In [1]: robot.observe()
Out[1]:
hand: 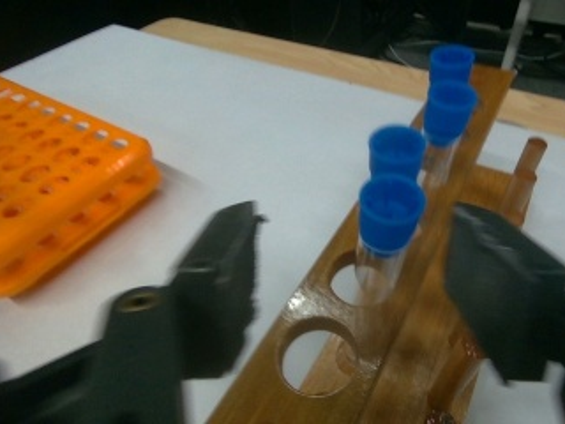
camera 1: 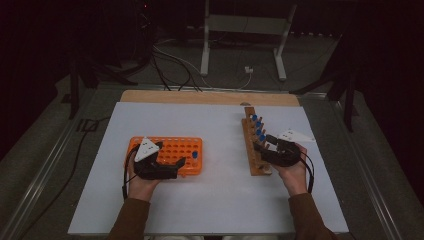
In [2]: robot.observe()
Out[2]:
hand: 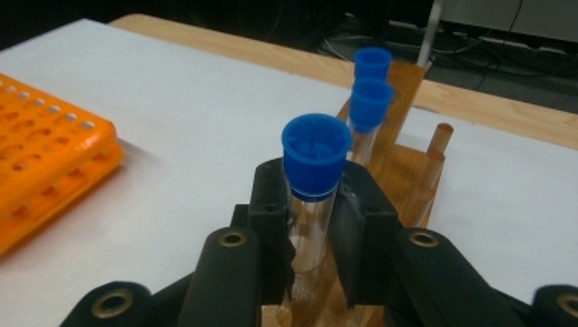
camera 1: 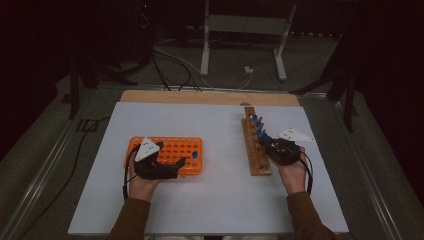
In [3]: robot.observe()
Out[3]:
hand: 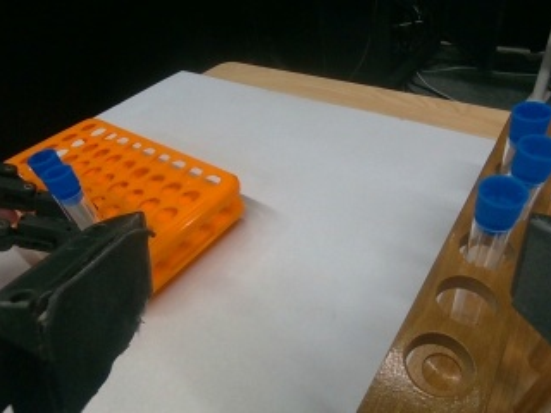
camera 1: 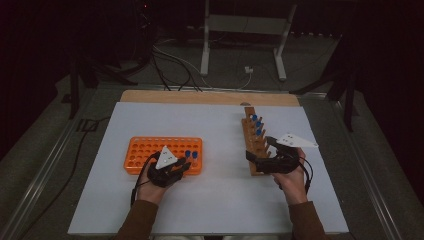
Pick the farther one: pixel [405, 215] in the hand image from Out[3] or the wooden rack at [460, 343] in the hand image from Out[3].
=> pixel [405, 215] in the hand image from Out[3]
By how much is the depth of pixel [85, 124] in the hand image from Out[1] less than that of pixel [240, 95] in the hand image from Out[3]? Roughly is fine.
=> 232 millimeters
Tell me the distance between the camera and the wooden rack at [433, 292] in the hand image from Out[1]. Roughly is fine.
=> approximately 195 millimeters
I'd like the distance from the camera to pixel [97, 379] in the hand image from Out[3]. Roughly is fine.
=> approximately 68 millimeters
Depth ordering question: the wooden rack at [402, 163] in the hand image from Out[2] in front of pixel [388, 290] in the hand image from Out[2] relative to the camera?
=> no
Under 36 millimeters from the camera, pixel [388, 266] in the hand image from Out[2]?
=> no
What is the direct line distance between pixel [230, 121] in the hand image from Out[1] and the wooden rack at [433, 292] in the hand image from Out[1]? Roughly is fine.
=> approximately 246 millimeters
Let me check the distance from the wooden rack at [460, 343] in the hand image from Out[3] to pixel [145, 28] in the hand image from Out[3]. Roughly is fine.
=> approximately 1385 millimeters
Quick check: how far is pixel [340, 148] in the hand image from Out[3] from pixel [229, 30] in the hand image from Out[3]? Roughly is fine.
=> approximately 1388 millimeters
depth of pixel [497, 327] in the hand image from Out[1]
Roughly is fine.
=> approximately 71 millimeters
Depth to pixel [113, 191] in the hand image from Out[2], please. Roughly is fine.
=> approximately 264 millimeters
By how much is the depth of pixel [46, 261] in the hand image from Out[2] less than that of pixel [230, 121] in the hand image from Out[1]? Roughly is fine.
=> 145 millimeters
